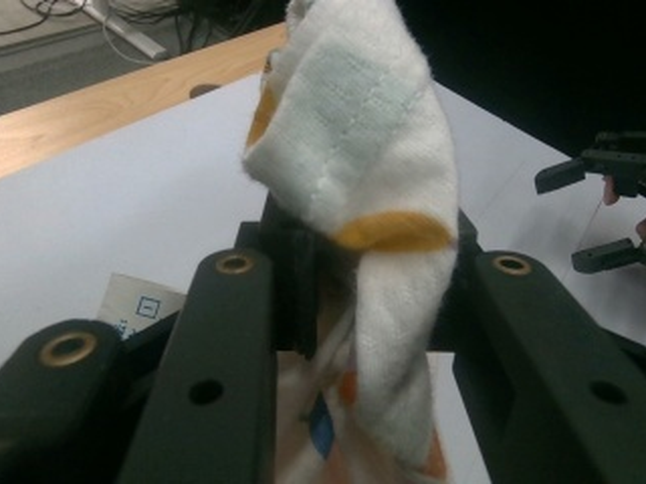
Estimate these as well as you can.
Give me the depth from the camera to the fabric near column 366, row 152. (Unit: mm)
The camera is 79mm from the fabric near column 366, row 152.
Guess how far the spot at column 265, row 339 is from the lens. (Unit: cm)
Estimated at 6.2cm.
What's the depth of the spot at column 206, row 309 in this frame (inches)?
Depth: 2.7in.
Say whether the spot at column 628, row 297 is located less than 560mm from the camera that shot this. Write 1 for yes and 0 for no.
1
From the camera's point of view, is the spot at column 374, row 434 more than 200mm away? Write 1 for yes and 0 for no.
0
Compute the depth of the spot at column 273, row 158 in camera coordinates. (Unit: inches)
3.2in, roughly.
